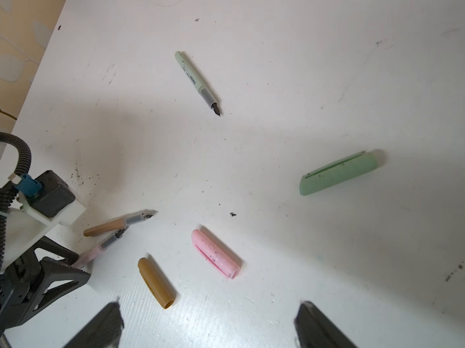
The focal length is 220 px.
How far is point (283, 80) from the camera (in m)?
0.229
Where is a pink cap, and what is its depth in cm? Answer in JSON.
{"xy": [214, 253], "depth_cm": 20.9}
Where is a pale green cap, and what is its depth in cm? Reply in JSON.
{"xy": [339, 173], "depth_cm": 17.9}
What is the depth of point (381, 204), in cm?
16.8
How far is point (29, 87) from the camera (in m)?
0.603
